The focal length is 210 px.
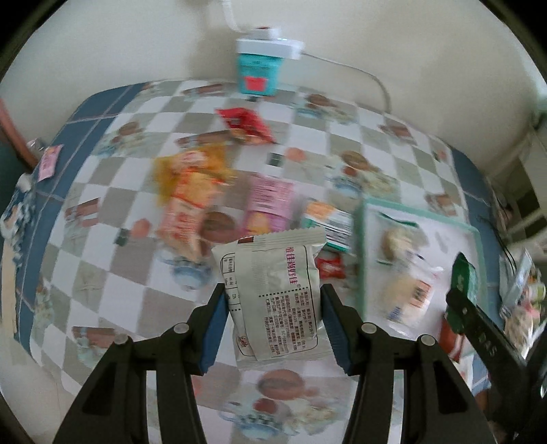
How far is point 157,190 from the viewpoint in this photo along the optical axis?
257 mm

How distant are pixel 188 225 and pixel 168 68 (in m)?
0.449

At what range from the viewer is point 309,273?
4.48 inches

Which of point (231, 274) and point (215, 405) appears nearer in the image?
point (231, 274)

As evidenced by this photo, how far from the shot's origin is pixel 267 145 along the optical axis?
30.0 cm

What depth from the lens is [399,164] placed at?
0.321 m

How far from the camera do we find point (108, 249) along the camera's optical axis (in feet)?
0.719

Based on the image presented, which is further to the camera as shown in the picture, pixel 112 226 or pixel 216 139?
pixel 216 139

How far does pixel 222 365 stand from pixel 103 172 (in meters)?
0.348

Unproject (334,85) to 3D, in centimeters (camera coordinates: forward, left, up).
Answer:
(36.3, -13.7, 32.9)

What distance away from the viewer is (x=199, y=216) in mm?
212

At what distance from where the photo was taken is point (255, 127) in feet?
0.792

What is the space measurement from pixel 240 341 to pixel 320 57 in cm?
47.8

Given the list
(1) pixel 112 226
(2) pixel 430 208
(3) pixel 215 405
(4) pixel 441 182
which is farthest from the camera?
(4) pixel 441 182

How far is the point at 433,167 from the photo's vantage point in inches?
13.26

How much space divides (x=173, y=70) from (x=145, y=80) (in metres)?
0.098

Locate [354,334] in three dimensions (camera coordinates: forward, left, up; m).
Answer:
(0.072, -0.032, -0.039)

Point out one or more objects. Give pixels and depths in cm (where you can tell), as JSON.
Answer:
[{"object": "white power strip", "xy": [270, 48]}, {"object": "pink bag", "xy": [266, 202], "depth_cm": 22.5}, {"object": "orange bag", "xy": [186, 202], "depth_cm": 20.4}, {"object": "red packet", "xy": [245, 125], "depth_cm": 24.7}, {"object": "white snack packet", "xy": [273, 294], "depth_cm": 11.1}, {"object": "tray", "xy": [364, 246], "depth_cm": 23.0}]
